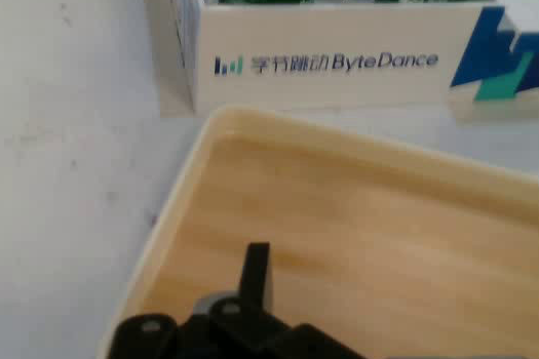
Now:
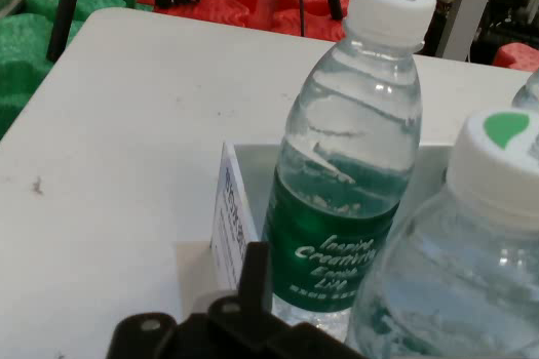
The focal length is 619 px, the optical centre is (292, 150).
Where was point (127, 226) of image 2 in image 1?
out of view
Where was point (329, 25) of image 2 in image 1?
out of view
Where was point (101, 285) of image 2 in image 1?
out of view
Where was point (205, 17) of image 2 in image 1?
out of view
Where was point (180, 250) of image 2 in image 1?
out of view
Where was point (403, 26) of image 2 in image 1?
out of view
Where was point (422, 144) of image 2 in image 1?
out of view
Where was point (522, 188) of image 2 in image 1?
out of view
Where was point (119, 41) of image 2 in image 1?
out of view
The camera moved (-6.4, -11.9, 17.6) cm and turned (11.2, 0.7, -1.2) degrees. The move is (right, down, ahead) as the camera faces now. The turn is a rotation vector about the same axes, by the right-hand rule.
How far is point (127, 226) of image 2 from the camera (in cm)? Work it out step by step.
Match in image 1: out of view, so can't triangulate
Depth by eye ≈ 38.5 cm
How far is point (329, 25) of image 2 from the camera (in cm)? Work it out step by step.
Match in image 1: out of view, so can't triangulate
Depth by eye ≈ 83.4 cm
